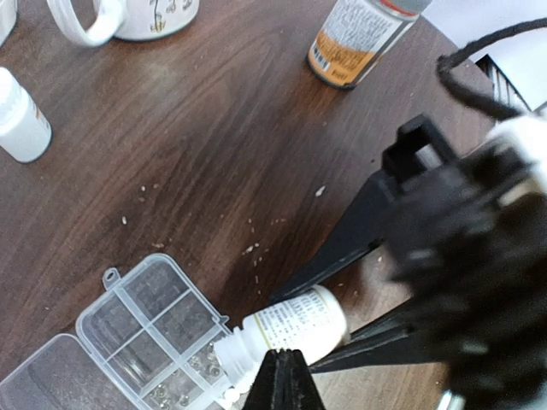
Measured from the camera, pixel (278, 354) is 0.085 meters away.
Of pixel (105, 348) and pixel (246, 153), the shallower in depth is pixel (105, 348).
Pixel (502, 107) is at a depth of 0.067 meters.
In this photo, of pixel (418, 47) and pixel (267, 151), the one closer to the camera is pixel (267, 151).
Pixel (242, 219) and pixel (418, 47) sit about 0.310 meters from each other.
Looking through the camera, pixel (242, 219) is about 0.170 meters away.
